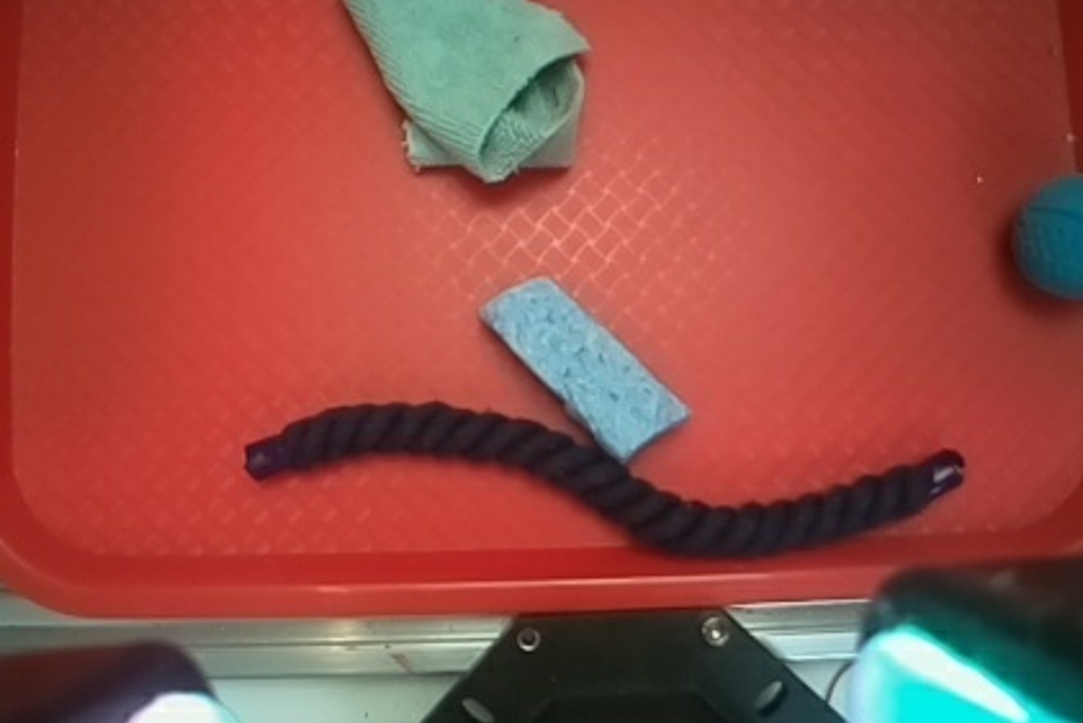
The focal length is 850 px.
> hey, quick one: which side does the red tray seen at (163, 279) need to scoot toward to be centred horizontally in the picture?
right
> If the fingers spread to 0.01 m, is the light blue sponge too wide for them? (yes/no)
yes
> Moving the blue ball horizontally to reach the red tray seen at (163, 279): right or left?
left
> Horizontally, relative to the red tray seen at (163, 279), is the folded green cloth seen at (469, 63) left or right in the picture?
right
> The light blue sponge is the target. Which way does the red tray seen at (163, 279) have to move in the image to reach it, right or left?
right
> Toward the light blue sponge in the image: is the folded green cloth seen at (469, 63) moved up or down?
down
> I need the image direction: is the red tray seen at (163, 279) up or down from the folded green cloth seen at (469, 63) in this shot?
down
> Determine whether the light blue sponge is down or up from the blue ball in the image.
down
